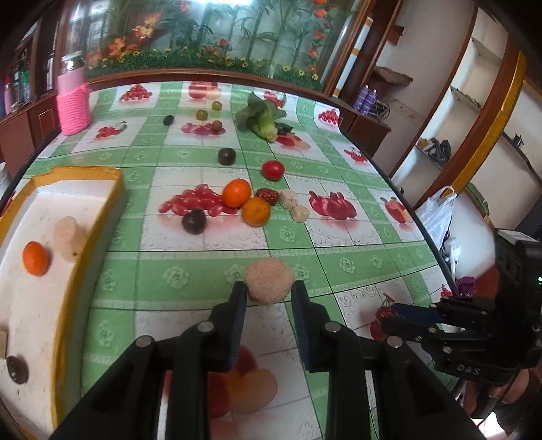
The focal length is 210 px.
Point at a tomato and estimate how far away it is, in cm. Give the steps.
Position in the image: (273, 170)
Edges: (272, 160), (272, 181)
Size in pixels = 181 - 160 = 21 px
Actual size: about 3.1 cm
Distance = focal length * actual size / size in pixels = 210 * 3.1 / 21 = 31.0 cm
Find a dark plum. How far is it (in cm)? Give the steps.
Position in the image: (194, 221)
Edges: (183, 228), (206, 216)
Size in pixels = sqrt((206 - 183)^2 + (228 - 216)^2) = 26 px
Actual size: about 2.6 cm
Distance = focal length * actual size / size in pixels = 210 * 2.6 / 26 = 21.0 cm
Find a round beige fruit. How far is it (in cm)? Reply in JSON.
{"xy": [269, 279], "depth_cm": 12.1}
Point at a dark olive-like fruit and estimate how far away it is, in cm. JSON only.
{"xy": [168, 119], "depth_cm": 32.9}
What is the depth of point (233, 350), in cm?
7.2
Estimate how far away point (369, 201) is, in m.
0.35
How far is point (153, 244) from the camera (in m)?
0.18
